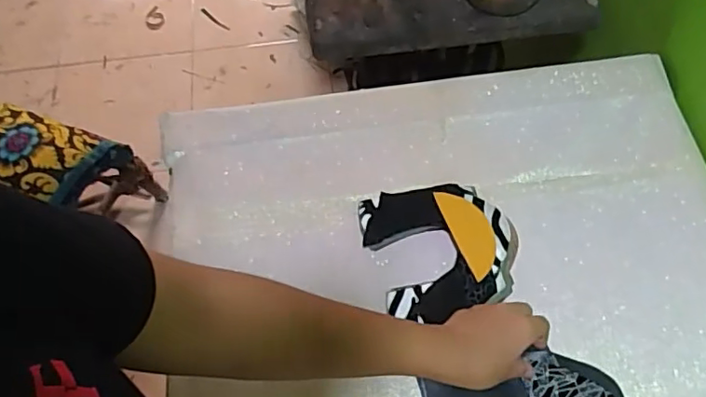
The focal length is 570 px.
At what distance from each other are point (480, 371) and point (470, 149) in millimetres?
280

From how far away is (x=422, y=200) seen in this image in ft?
2.016

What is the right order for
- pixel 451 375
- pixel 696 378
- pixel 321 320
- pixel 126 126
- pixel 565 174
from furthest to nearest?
1. pixel 126 126
2. pixel 565 174
3. pixel 696 378
4. pixel 451 375
5. pixel 321 320

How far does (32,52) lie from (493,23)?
1478 mm

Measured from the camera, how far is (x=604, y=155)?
2.129 feet

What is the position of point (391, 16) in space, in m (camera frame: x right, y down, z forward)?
(0.053, -0.248, 0.776)

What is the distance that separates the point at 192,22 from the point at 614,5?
1.305 meters

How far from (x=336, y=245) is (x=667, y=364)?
34.6 centimetres

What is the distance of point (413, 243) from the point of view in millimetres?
614

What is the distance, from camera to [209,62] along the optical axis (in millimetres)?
1690

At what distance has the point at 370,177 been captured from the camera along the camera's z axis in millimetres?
649

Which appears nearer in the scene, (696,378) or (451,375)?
(451,375)

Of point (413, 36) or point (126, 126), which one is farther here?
point (126, 126)

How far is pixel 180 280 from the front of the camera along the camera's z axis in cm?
36.1

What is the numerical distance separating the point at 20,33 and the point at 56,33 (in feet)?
0.348

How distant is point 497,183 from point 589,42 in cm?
38.9

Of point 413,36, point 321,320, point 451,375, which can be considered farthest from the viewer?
point 413,36

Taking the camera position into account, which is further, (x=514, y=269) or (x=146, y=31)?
(x=146, y=31)

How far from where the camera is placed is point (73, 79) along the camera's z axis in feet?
5.387

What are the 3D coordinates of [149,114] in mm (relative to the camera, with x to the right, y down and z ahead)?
(-580, -240, 1624)

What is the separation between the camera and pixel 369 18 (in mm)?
786

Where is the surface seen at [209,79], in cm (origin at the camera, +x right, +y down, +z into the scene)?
(-42.1, -34.8, 166.9)

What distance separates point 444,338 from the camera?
1.481 ft
